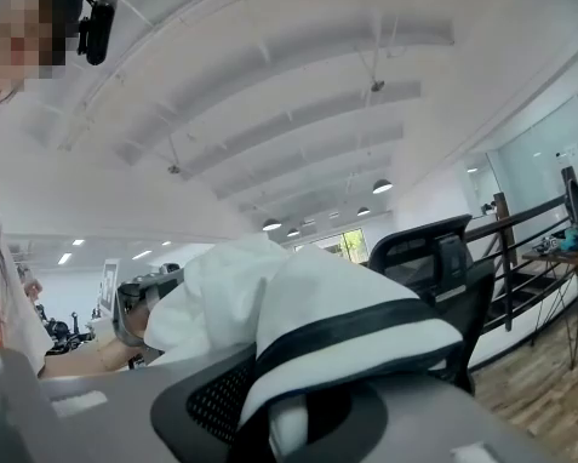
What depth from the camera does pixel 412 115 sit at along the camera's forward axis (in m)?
3.555

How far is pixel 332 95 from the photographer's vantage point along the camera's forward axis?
2.875m

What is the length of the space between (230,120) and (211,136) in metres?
0.491

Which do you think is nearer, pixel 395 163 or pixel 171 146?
pixel 171 146

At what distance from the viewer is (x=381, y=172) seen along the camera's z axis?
19.112 ft

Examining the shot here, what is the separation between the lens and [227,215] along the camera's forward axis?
5.705 meters

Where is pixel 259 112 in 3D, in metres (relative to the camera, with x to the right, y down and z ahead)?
(-0.471, -2.066, 2.903)

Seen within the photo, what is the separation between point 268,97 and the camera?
8.658 ft

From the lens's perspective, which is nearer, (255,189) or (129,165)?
(129,165)

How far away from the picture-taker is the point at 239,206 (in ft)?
20.013

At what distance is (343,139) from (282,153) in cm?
149.2

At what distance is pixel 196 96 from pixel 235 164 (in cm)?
206.9

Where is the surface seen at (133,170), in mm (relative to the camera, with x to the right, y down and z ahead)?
(-2839, -1228, 2725)

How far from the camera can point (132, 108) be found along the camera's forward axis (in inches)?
69.07

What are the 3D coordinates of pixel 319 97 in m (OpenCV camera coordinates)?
(0.544, -2.348, 2.890)

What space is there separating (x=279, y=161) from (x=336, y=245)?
4.029 meters

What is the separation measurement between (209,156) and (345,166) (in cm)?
372.4

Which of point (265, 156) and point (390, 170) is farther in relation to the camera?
point (390, 170)

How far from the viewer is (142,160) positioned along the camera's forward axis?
269.7 cm

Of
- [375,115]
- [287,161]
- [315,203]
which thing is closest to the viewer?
[375,115]

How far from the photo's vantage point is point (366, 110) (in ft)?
10.876

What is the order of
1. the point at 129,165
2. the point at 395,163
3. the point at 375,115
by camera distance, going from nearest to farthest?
1. the point at 129,165
2. the point at 375,115
3. the point at 395,163

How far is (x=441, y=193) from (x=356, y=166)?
2.475 m
